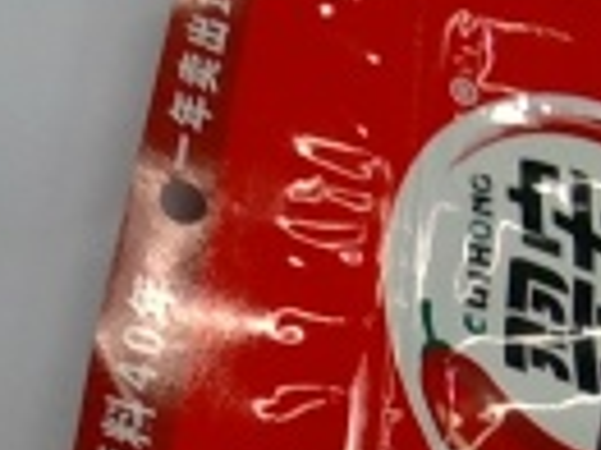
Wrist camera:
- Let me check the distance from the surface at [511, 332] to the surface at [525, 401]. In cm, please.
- 1.2 cm
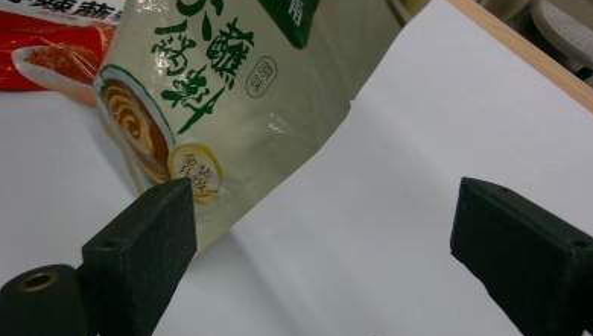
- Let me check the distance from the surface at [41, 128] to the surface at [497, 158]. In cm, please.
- 33.2 cm
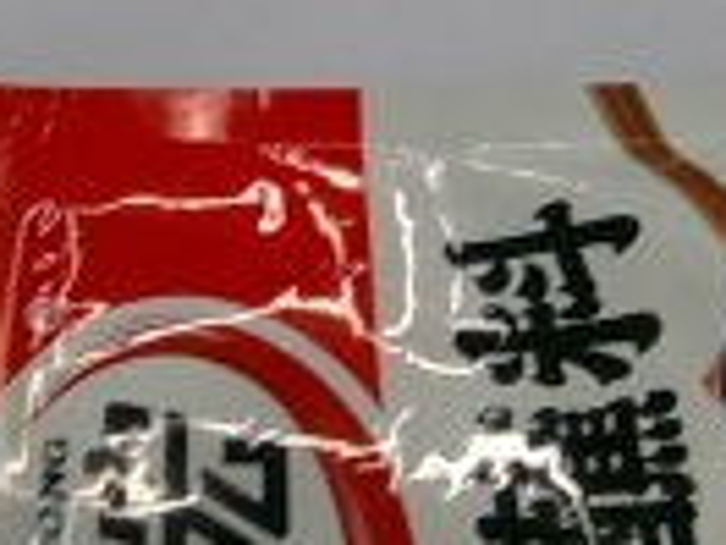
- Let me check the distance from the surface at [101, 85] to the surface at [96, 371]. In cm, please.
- 6.0 cm
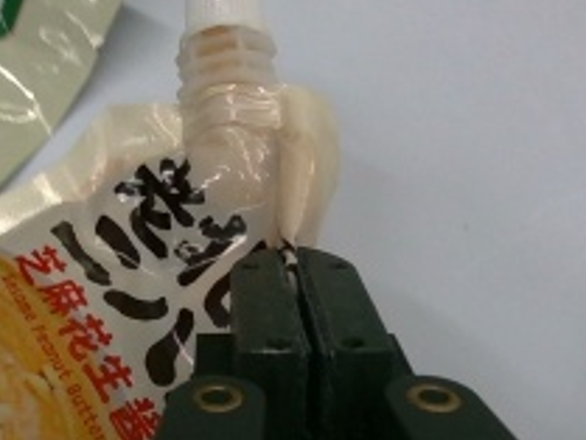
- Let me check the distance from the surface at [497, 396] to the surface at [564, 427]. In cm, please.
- 1.7 cm
